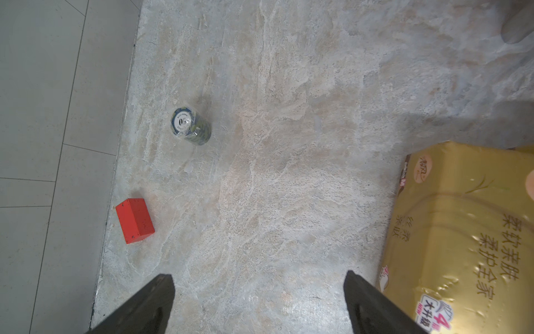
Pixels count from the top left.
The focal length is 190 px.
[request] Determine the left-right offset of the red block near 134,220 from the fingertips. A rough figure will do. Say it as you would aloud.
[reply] Left eighteen centimetres
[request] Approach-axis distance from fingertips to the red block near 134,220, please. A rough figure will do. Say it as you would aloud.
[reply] Fifteen centimetres
